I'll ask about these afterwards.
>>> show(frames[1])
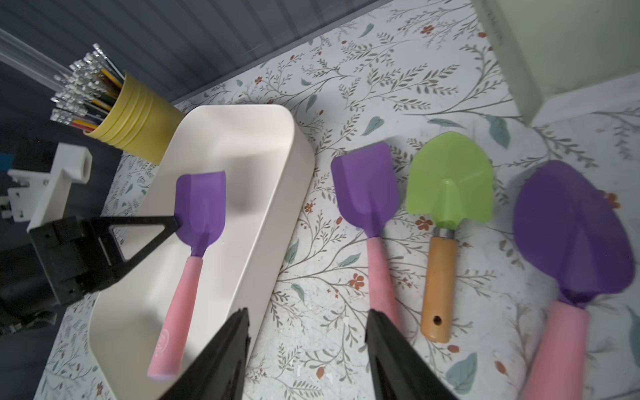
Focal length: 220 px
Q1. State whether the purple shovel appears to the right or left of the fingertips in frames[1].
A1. left

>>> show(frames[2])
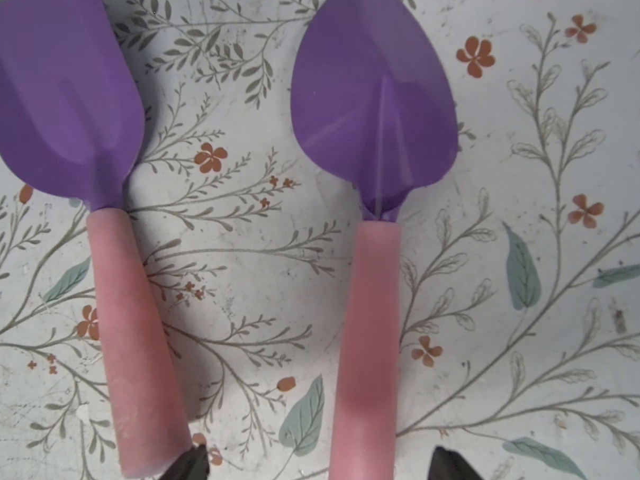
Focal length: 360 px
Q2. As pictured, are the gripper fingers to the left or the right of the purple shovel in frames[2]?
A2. right

